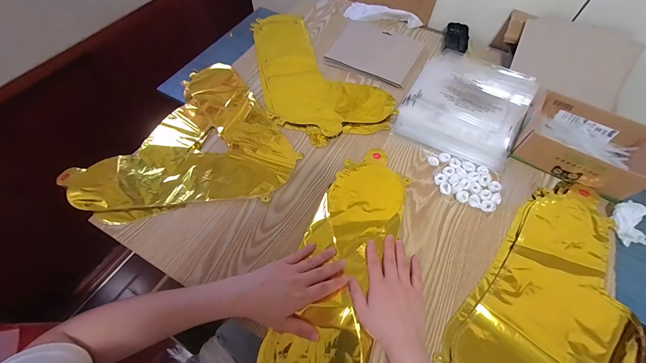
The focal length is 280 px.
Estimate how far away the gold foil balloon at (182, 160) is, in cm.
51.1
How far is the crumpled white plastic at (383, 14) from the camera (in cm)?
71.2
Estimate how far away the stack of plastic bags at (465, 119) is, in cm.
57.2
